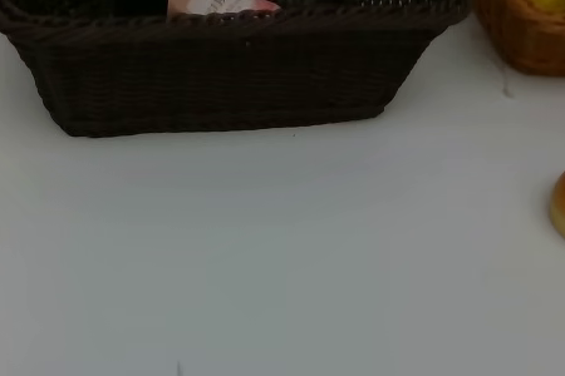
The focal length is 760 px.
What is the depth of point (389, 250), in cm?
48.5
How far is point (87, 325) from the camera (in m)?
0.437
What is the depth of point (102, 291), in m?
0.454
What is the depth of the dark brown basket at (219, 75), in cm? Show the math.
Real size ≈ 25.7 cm
Edges: (24, 62), (416, 62)
Size in the image = 416 − 24 = 392 px
Distance from the camera = focal length × real size / size in the image = 760 × 25.7 / 392 = 49.8 cm
